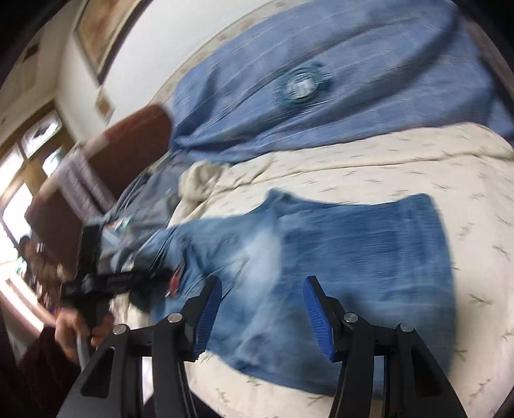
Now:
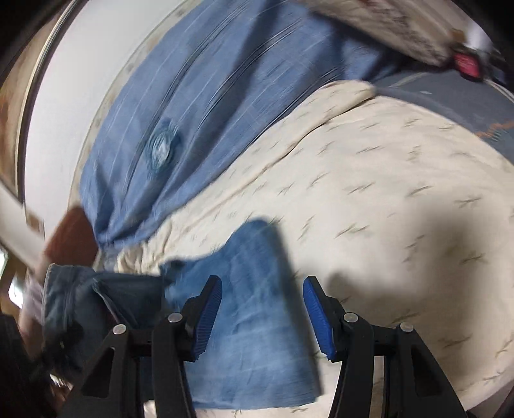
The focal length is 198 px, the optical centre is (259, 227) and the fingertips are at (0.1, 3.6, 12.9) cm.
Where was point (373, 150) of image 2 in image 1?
[511, 201]
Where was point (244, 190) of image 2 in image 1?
[391, 167]
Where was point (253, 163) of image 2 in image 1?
[402, 148]
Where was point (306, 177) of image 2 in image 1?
[466, 189]
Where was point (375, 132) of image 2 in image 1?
[513, 188]
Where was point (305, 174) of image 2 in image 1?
[464, 185]
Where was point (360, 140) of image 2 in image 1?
[505, 187]
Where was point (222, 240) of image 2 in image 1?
[360, 199]
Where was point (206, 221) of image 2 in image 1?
[331, 174]
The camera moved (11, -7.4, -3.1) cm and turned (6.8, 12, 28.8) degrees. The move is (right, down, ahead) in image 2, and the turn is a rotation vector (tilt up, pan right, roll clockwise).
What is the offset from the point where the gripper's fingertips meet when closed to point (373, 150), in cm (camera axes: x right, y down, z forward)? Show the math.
Same point in image 1: (511, 201)
Lens distortion: too large to triangulate
Depth by eye ≈ 17.0 cm
Right of the camera ≈ 11.8 cm
Down from the camera ≈ -7.9 cm
From the fingertips = (right, down, depth) - fingertips = (11.8, -7.9, 17.0) - (0.1, 3.6, 12.9) = (11.7, -11.5, 4.1) cm
If I closed now, would that point be between the fingertips? no
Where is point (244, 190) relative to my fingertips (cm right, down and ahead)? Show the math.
Same point in image 1: (391, 167)
Lens distortion: too large to triangulate
Depth by eye ≈ 31.6 cm
Right of the camera = (x - centre x) · depth / focal length = (244 - 259) · 31.6 / 198 = -2.4 cm
Down from the camera = (y - centre y) · depth / focal length = (190 - 227) · 31.6 / 198 = -5.9 cm
From the fingertips = (right, down, depth) - fingertips = (-2.4, -5.9, 31.6) - (0.1, 3.6, 12.9) = (-2.5, -9.5, 18.7) cm
If I closed now, would that point be between the fingertips? no
